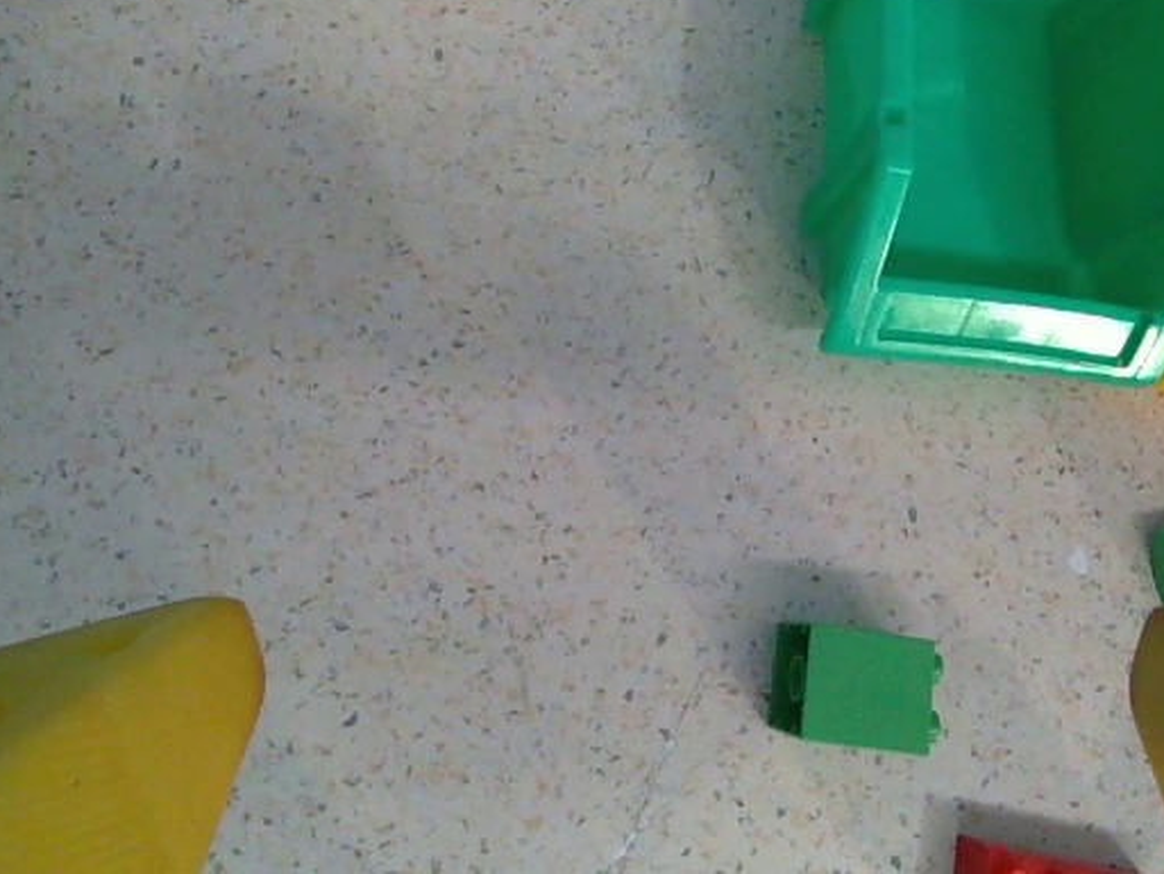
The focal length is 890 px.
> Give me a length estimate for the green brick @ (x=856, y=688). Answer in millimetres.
The physical length of the green brick @ (x=856, y=688) comes to roughly 48 mm.
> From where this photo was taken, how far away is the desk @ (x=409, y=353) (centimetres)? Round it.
The estimated depth of the desk @ (x=409, y=353) from the camera is 28 cm.
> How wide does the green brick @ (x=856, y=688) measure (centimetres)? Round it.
For the green brick @ (x=856, y=688), the width is 3 cm.
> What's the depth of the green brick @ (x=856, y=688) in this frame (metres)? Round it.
Seen from the camera, the green brick @ (x=856, y=688) lies at a depth of 0.25 m.
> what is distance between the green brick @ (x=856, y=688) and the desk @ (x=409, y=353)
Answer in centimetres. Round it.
The actual distance between the green brick @ (x=856, y=688) and the desk @ (x=409, y=353) is close to 17 cm.
